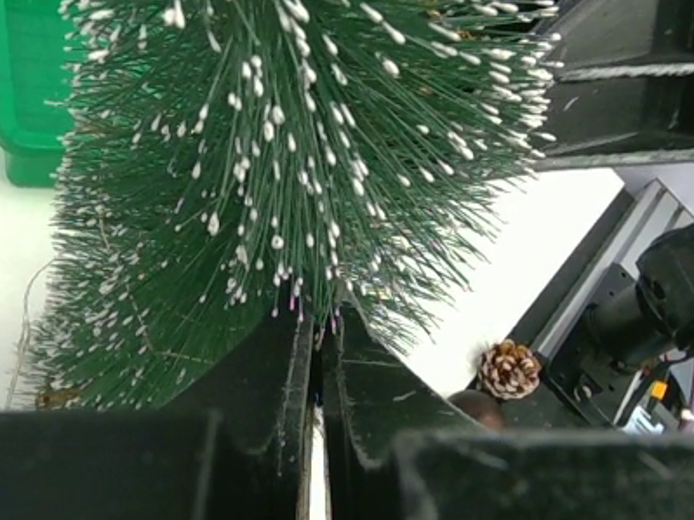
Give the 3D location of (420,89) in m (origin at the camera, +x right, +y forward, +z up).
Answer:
(0.014, 0.129, 0.033)

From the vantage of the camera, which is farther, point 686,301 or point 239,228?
point 686,301

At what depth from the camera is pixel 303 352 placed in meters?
0.102

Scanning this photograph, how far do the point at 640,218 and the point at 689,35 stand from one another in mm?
659

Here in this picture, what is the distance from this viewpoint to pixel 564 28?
15.6cm

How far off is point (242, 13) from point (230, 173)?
0.035m

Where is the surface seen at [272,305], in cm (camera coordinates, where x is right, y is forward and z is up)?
(-1.5, 13.2, -0.8)

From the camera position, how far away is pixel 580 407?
56.7cm

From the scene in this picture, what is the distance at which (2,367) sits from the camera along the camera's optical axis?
35.9cm

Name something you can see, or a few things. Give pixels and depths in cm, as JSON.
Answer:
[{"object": "bristles", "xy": [286, 105], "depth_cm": 12.2}]

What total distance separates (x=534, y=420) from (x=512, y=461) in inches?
21.13

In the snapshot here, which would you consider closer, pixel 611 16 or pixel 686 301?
pixel 611 16

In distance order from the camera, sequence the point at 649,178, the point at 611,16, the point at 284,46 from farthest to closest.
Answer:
the point at 649,178 > the point at 611,16 > the point at 284,46

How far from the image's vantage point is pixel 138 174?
156 millimetres

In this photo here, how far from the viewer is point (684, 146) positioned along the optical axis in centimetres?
17.9

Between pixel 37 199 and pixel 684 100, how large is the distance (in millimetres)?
368

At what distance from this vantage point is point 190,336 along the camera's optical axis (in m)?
0.162

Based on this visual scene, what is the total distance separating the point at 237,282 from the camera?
149 mm
